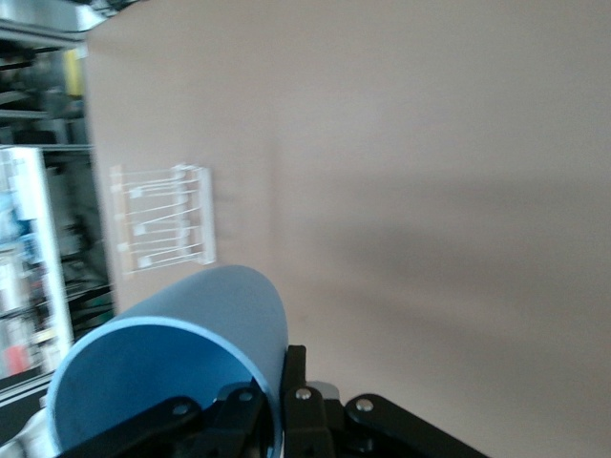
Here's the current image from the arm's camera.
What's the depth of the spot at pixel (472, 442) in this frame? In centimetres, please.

around 52.0cm

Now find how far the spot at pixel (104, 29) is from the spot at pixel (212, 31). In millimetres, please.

around 635mm

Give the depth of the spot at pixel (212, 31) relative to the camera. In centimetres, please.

around 77.6cm

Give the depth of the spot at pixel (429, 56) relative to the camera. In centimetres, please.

around 47.0cm

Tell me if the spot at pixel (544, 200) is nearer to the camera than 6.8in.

no

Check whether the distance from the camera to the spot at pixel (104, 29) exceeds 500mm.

yes

